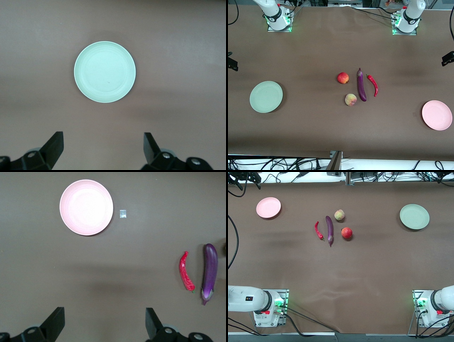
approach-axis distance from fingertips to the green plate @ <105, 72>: 35.7 cm
